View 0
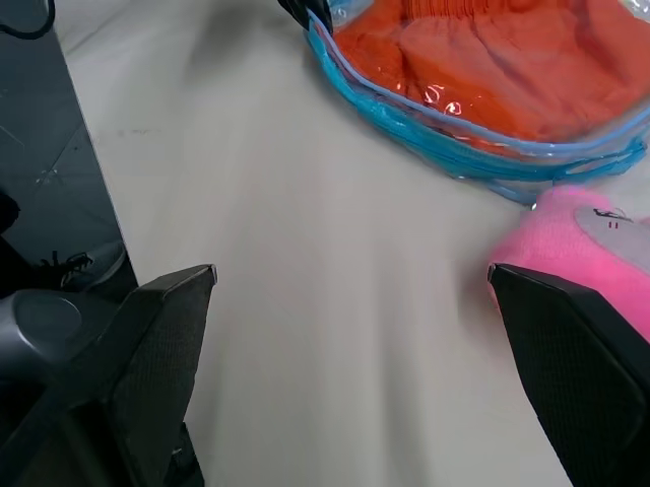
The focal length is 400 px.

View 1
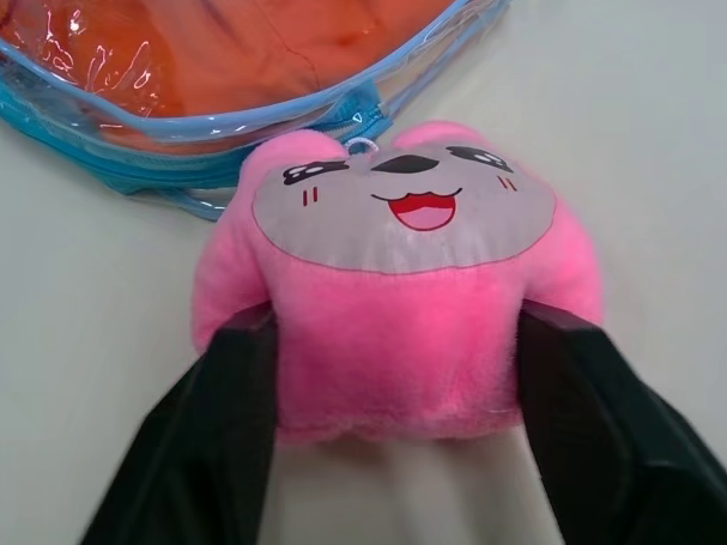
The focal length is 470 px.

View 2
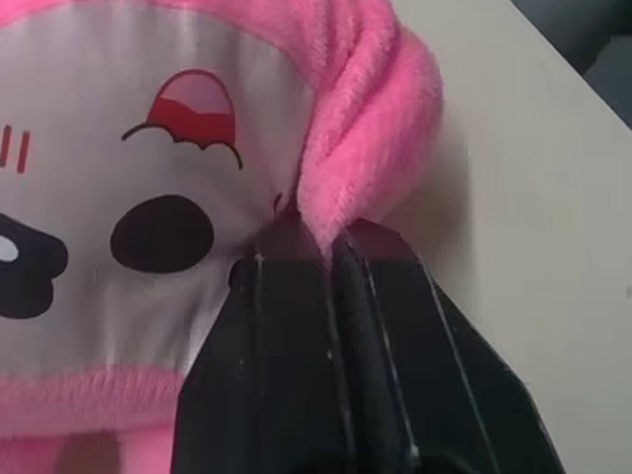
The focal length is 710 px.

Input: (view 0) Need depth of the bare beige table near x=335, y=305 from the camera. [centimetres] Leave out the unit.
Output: 19.6
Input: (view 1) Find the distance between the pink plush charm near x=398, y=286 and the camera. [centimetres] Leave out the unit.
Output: 7.8
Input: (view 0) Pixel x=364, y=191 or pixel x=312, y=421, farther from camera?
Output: pixel x=364, y=191
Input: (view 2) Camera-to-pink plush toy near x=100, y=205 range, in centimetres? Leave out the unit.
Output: 7.7
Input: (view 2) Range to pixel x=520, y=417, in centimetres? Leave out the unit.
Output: 6.7
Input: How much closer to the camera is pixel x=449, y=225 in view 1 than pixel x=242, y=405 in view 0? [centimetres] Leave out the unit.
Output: 9.1
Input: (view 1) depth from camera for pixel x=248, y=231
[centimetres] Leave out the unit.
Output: 9.2
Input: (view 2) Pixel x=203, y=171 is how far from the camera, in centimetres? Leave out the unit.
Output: 8.3
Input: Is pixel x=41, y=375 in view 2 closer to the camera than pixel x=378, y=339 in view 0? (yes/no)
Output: yes
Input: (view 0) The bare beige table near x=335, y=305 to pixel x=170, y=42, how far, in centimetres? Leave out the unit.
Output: 28.9
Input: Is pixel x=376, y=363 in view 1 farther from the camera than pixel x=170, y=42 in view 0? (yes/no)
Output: no
